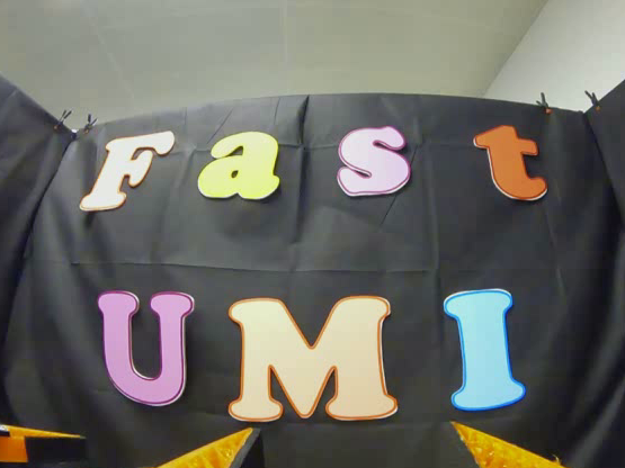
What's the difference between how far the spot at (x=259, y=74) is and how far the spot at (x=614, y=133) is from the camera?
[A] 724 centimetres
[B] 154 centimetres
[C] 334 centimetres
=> B
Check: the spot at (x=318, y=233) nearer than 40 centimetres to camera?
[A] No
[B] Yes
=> A
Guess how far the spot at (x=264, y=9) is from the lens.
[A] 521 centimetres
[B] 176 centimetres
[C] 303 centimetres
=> B
